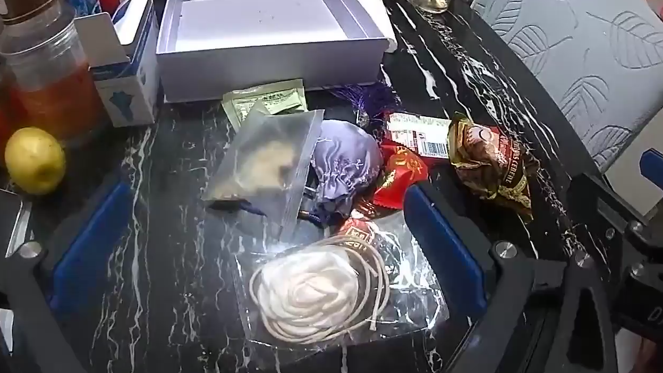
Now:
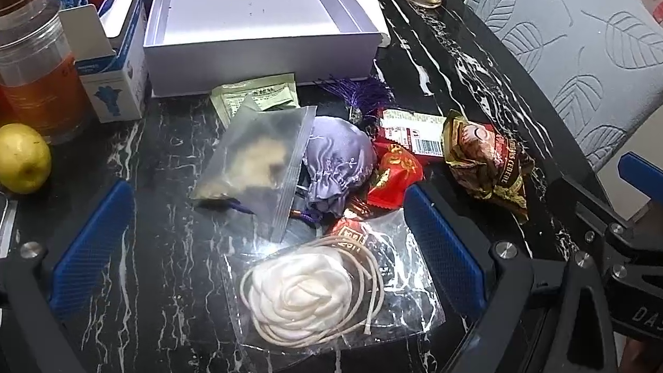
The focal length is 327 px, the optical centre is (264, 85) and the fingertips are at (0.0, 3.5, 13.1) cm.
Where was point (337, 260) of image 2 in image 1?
[344, 258]
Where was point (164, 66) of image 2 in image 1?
[176, 72]
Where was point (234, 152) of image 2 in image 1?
[244, 155]
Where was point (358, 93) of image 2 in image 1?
[365, 97]
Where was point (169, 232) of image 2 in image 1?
[181, 232]
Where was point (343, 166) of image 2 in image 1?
[350, 167]
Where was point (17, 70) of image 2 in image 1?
[32, 75]
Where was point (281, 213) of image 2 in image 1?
[290, 213]
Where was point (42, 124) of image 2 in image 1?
[57, 128]
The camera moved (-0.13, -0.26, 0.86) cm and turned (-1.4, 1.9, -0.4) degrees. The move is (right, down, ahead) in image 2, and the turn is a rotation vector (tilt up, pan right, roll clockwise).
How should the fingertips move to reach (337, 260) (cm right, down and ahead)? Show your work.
Match in image 1: (344, 258)
Lens distortion: large, but it mostly cancels out here
Without the rotation = (344, 258) rotated by (1.4, -1.9, 0.4) degrees = (331, 247)
Disparity in y = 247 - 260 = -13 px
Pixels from centre = 247 - 85 = 162 px
Depth = (focal length * move down - pixels from centre * move ahead) / disparity = (327 * (-0.26) - 162 * 0.86) / (-13) = (-85.02 - 139.32) / (-13) = -224.34 / (-13) = 17.3 cm
Right of the camera: about 4.4 cm
Down from the camera: about 10.6 cm
From the fingertips = (right, down, depth) - fingertips = (4.4, 10.6, 17.3) - (0.0, 3.5, 13.1) = (4.4, 7.1, 4.2) cm
Is that point where the fingertips would close? no
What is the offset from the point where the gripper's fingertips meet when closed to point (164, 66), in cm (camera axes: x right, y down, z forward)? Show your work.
Match in image 1: (176, 72)
Lens distortion: small
Without the rotation = (176, 72) rotated by (1.4, -1.9, 0.4) degrees = (164, 63)
Disparity in y = 63 - 66 = -3 px, too small to triangulate
Estimated depth: about 28.1 cm
Right of the camera: about -8.9 cm
Down from the camera: about -1.7 cm
From the fingertips = (right, down, depth) - fingertips = (-8.9, -1.7, 28.1) - (0.0, 3.5, 13.1) = (-8.9, -5.2, 15.0) cm
Is that point where the fingertips would close? no
